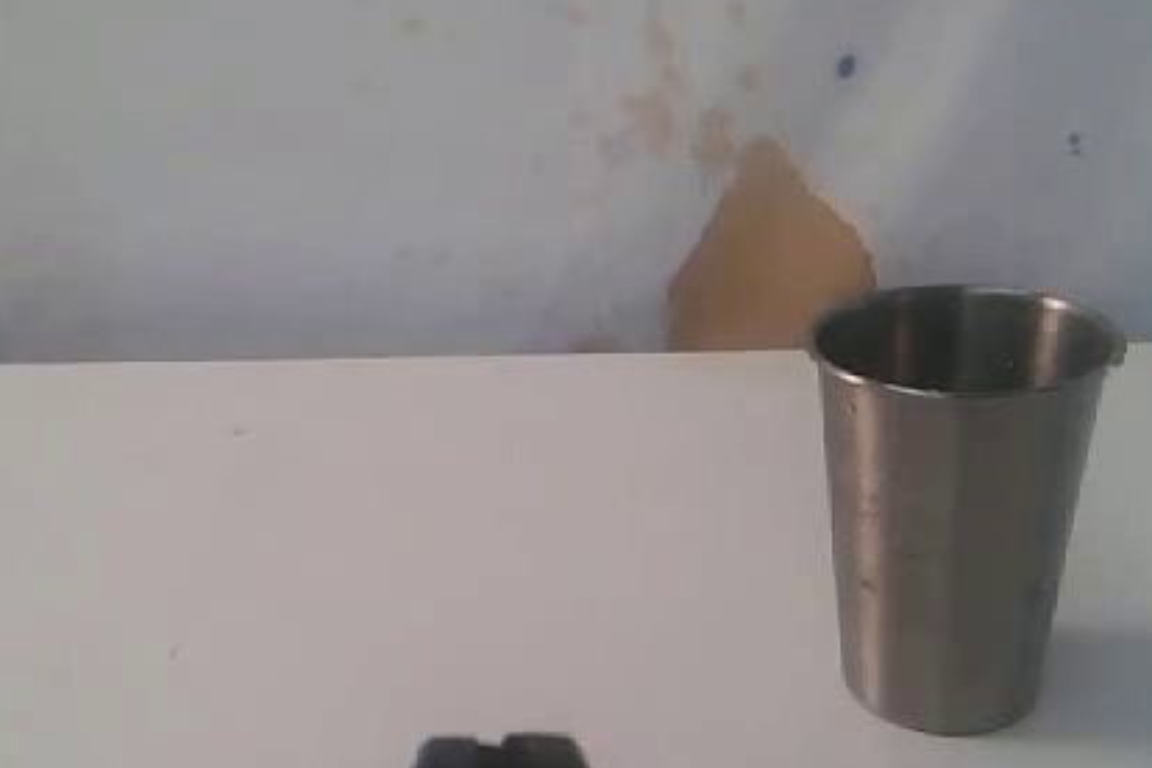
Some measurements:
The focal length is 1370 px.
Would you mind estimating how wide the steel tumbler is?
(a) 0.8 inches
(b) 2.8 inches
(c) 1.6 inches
b
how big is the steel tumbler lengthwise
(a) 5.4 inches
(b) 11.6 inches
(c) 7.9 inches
a
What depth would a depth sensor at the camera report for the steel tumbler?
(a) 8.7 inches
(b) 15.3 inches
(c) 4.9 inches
b
